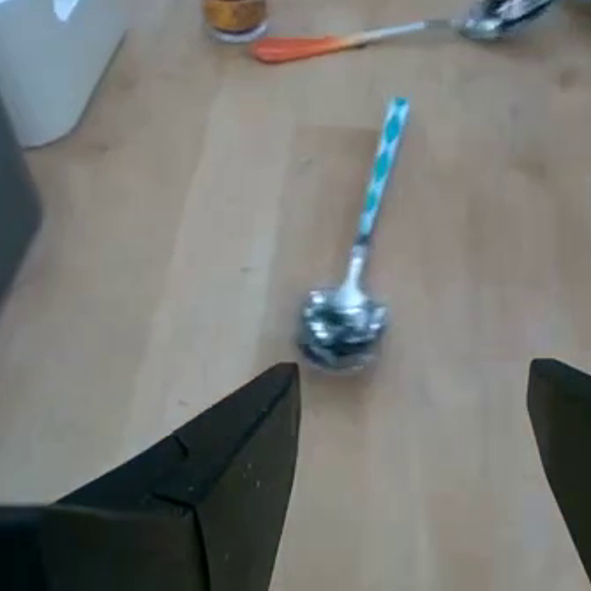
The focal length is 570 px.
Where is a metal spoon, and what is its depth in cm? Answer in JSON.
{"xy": [507, 9], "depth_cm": 36.2}
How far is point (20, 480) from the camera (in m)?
0.21
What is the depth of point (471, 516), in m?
0.21
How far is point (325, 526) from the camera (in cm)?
20.6
